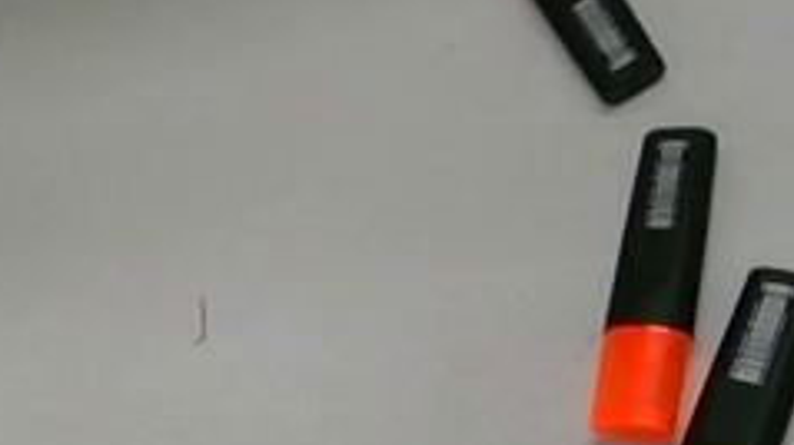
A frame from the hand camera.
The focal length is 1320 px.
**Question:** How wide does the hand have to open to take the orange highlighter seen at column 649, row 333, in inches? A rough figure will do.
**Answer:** Around 1in, I'd say.

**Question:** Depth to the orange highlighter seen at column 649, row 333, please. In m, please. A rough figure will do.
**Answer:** It's about 0.40m away.

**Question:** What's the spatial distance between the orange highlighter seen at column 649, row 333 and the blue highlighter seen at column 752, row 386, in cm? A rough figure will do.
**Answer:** That's roughly 4cm.

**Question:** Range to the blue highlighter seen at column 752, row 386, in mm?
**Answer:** Close to 378mm.

